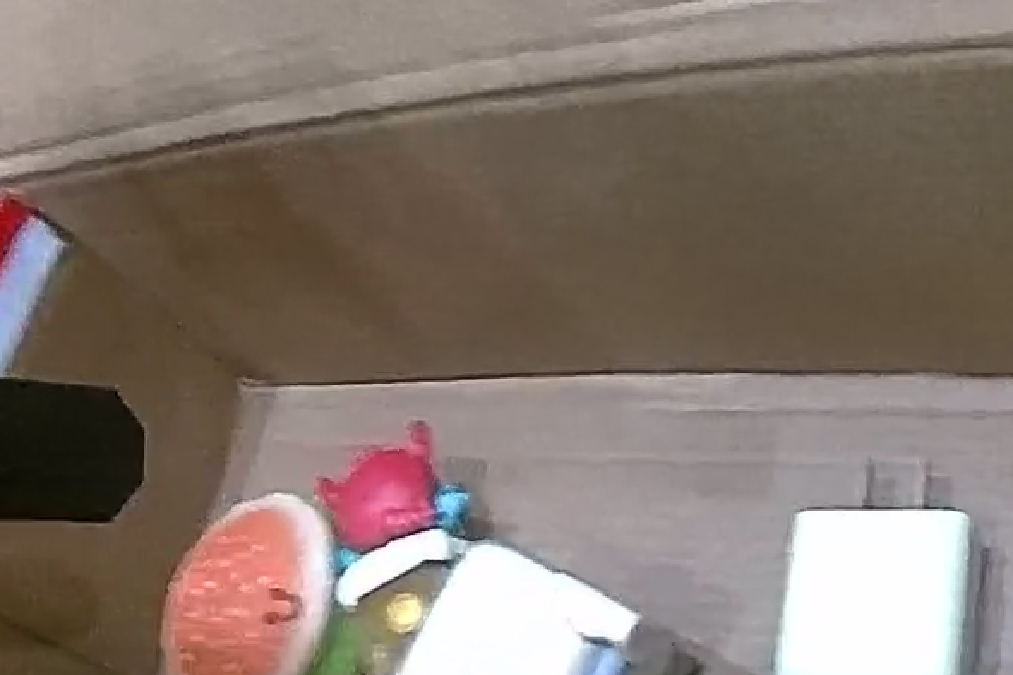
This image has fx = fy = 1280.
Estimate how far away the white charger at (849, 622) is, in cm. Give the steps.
Real size ~ 3.9 cm
Edges: (780, 619), (975, 628)
Apparent size = sqrt((975 - 780)**2 + (628 - 619)**2) = 195 px
Distance = focal length * real size / apparent size = 1280 * 3.9 / 195 = 25.6 cm
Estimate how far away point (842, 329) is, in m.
0.27
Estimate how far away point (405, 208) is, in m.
0.26
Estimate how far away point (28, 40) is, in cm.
24.7
